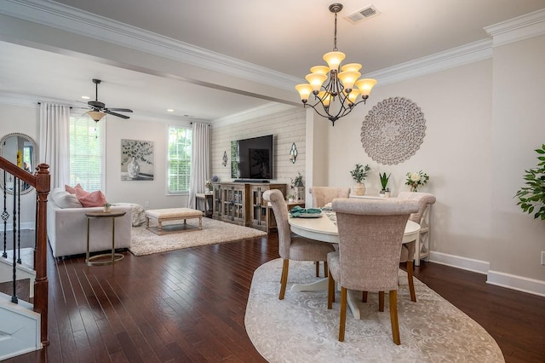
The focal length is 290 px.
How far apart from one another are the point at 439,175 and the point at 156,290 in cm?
371

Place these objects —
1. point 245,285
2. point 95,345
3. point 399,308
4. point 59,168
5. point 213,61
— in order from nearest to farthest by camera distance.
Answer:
1. point 95,345
2. point 399,308
3. point 245,285
4. point 213,61
5. point 59,168

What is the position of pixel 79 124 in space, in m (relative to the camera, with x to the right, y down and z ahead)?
(-4.37, -1.28, 6.59)

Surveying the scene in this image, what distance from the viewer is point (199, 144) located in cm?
827

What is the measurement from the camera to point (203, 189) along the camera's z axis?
27.3ft

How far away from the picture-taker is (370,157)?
4.64m

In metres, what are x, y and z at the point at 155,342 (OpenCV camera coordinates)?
(-0.80, 1.10, 2.00)

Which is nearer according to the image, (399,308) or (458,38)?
(399,308)

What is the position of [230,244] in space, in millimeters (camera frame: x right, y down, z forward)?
(-689, 1037, 4754)

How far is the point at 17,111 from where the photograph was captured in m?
5.88

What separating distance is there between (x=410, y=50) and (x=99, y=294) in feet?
14.7

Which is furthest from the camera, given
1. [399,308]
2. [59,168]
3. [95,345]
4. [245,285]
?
[59,168]

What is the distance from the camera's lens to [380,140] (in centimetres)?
448

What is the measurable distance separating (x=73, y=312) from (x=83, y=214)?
1.89m

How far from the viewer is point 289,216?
286 centimetres

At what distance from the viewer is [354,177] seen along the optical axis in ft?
15.4

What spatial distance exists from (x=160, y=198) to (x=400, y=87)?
20.5 ft

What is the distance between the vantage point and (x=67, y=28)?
9.57 feet

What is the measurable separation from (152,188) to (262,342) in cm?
648

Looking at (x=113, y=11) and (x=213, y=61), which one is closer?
(x=113, y=11)

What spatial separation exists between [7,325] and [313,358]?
6.32ft

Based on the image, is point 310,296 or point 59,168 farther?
point 59,168

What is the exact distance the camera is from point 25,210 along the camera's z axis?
19.7ft
